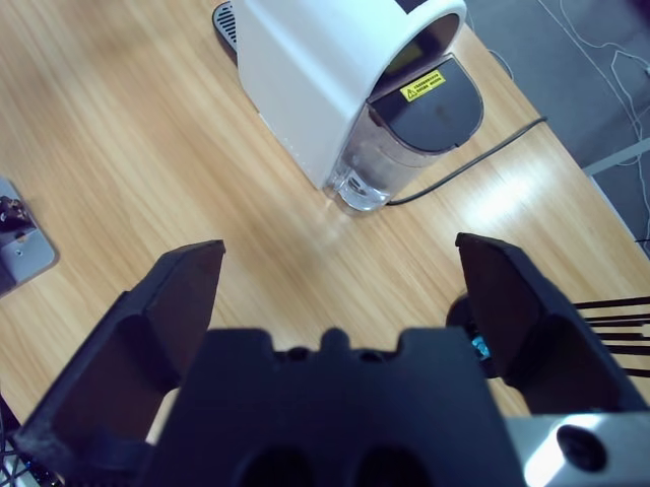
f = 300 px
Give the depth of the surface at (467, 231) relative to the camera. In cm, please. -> The surface at (467, 231) sits about 43.2 cm away.
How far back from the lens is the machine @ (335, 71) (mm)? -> It's roughly 237 mm from the lens.
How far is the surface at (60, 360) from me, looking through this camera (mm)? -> I'd say 283 mm.
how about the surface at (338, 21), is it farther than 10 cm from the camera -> yes
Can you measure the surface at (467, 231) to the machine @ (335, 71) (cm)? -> roughly 29.4 cm
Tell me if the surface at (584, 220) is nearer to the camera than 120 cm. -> yes
